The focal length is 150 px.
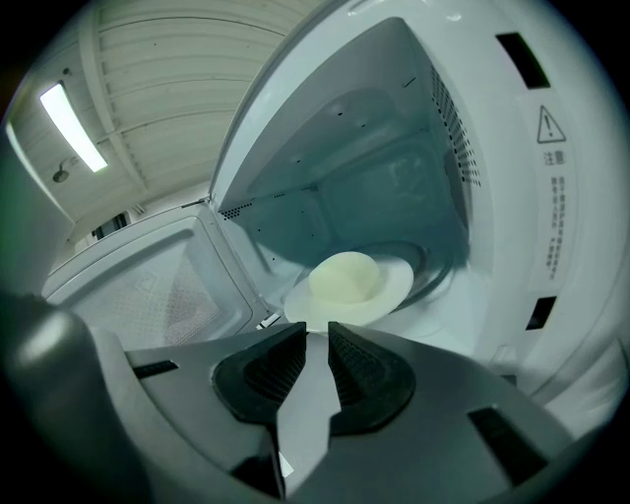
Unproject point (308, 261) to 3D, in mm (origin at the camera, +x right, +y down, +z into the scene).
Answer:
(-20, 23, 331)

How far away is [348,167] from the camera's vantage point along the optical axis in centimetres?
29.2

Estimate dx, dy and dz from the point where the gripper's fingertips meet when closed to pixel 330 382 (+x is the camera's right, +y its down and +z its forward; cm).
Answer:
(2.0, 8.3, 1.8)

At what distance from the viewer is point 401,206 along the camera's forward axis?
0.863ft

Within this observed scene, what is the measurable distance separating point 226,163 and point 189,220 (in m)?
0.12

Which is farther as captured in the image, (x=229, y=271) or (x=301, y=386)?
(x=229, y=271)

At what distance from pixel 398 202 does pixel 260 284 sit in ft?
0.99

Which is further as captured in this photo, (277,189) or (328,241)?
(328,241)

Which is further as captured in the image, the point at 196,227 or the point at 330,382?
the point at 196,227

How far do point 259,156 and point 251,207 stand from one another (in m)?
0.15

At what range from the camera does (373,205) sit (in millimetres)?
300

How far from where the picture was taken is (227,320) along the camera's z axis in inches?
8.17

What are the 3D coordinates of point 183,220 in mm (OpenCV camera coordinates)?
(-198, -46, 174)

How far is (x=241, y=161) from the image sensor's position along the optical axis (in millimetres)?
113

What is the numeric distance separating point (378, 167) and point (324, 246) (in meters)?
0.22

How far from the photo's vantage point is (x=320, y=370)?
0.14 meters

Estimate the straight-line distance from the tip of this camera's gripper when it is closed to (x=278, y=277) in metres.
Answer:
0.19

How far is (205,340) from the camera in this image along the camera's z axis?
173 mm

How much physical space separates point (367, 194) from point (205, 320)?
37.6 centimetres

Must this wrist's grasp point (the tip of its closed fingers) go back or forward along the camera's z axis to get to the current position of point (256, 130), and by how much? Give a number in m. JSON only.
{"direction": "back", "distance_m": 0.022}

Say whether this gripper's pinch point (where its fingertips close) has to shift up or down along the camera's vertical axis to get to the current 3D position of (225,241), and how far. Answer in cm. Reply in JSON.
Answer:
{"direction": "up", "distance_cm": 6.8}

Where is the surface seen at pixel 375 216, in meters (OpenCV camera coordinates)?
(0.126, -0.076, 0.307)

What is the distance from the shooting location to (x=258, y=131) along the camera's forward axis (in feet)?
0.28

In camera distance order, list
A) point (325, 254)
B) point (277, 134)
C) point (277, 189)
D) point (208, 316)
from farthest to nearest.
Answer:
point (325, 254) > point (277, 189) > point (208, 316) > point (277, 134)

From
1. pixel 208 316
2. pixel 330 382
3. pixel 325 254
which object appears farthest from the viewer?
pixel 325 254

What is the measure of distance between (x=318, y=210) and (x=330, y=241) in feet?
0.29

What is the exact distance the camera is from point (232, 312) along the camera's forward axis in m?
0.22
